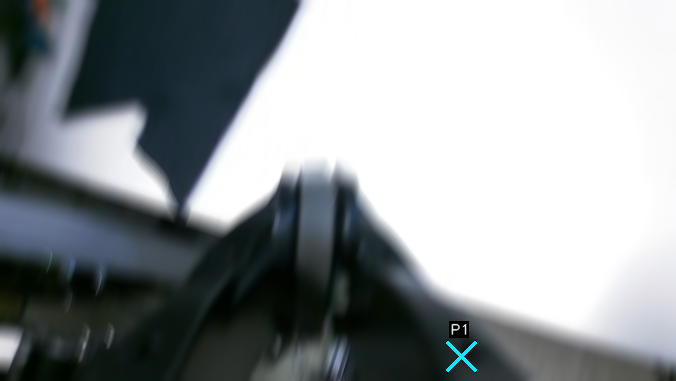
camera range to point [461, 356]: 6.1 cm
